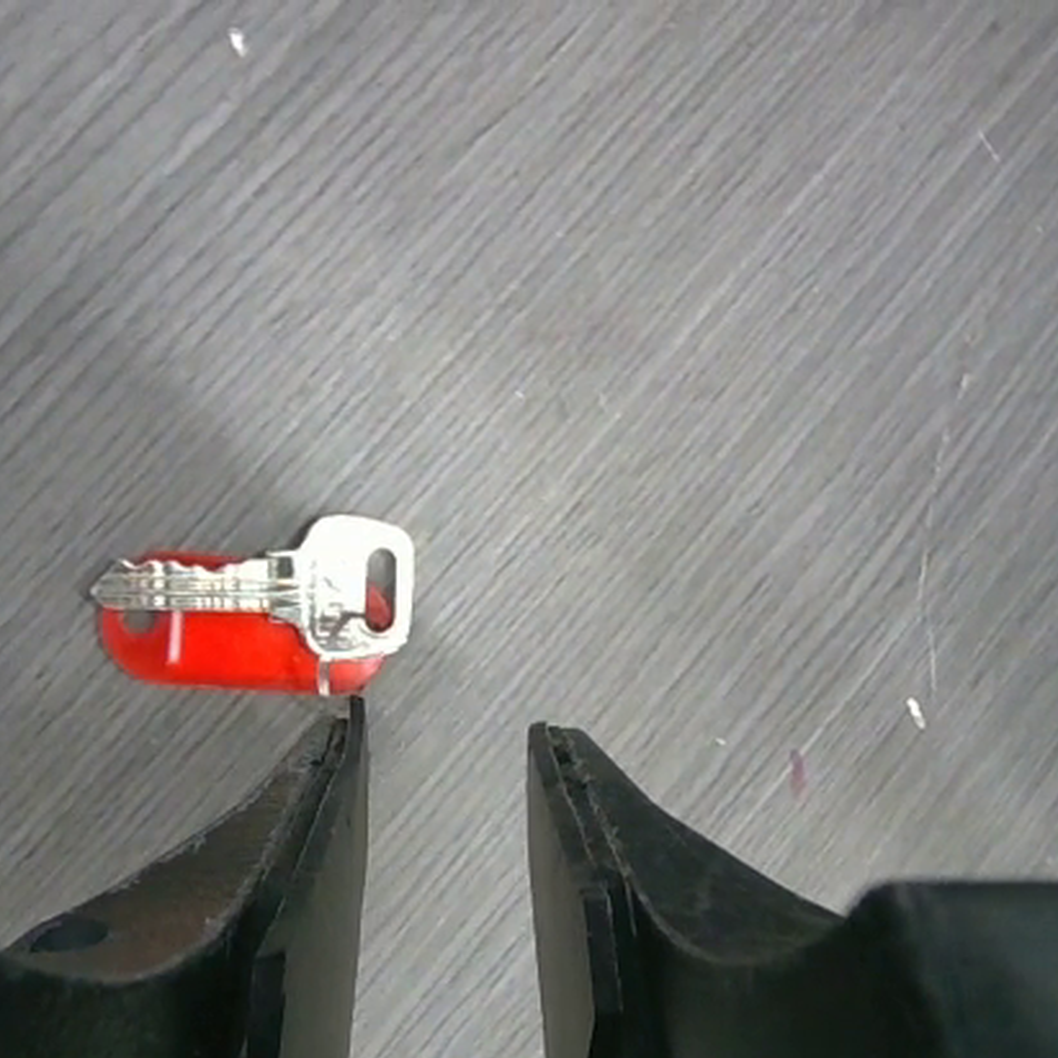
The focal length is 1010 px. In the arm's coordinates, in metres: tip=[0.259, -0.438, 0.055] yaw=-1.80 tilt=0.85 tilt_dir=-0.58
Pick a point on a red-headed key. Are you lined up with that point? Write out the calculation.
Red-headed key: pixel (299, 619)
Where the gripper would land if it went straight down: (380, 705)
Offset right in the image ~ -0.016 m
Offset up in the image ~ 0.017 m
Image right, in the arm's axes = (cos(yaw), sin(yaw)) = (cos(-1.80), sin(-1.80)) = (-0.227, -0.974)
Image up, in the arm's axes = (-sin(yaw), cos(yaw)) = (0.974, -0.227)
Move = offset right * image right + offset up * image up = -0.016 * (-0.227, -0.974) + 0.017 * (0.974, -0.227) = (0.020, 0.012) m
New position = tip + move = (0.259, -0.438) + (0.020, 0.012) = (0.279, -0.426) m
Length of the move = sqrt(0.020**2 + 0.012**2) = 0.023 m
Lined up (within 0.02 m)? 0.023 >= 0.02, so no
